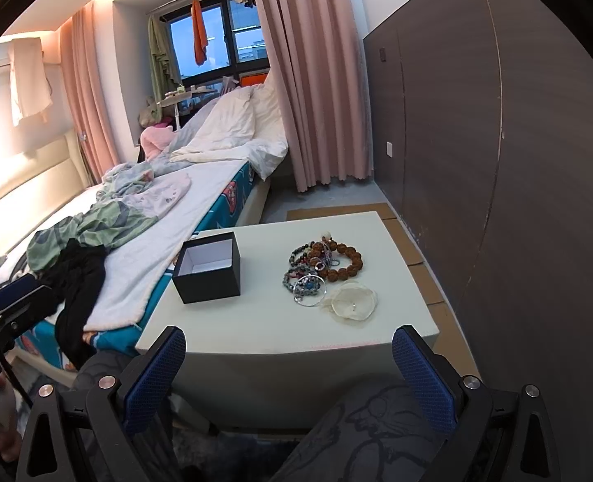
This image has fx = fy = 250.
Operator: Of the two, the spot at (155, 206) and the spot at (362, 52), which one is farther back? Answer in JSON.
Robot: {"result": "spot at (362, 52)"}
Operator: Is the spot at (279, 81) less than 300 cm from the camera? Answer in JSON.
Robot: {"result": true}
Operator: depth of the spot at (102, 234)
(Unit: cm) Answer in JSON.
Robot: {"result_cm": 61.1}
Operator: What's the depth to the spot at (485, 308) in cm? Answer in JSON.
Robot: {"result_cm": 60.4}
